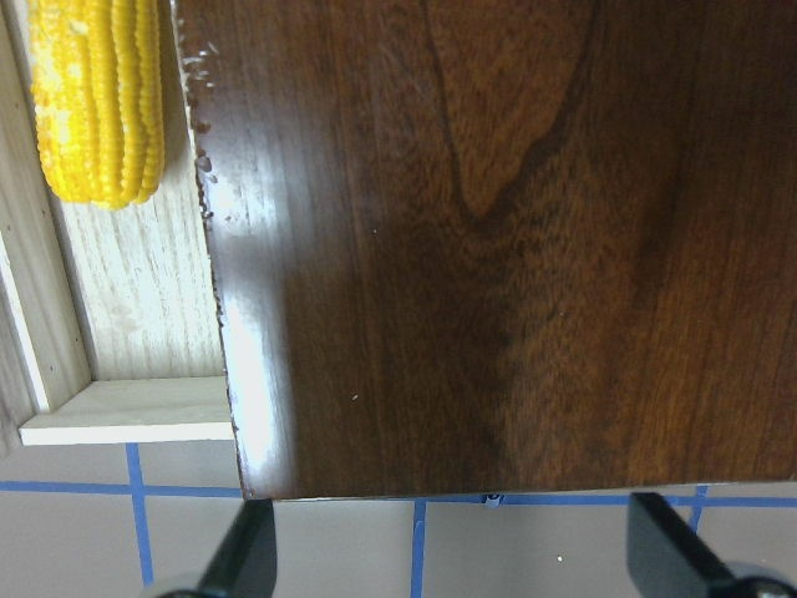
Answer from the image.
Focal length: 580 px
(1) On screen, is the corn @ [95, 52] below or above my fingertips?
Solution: above
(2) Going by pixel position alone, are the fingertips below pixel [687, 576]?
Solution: no
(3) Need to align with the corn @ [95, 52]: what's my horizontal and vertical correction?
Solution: left 5.4 inches, then up 5.8 inches
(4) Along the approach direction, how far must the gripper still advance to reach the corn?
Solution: about 3.5 inches
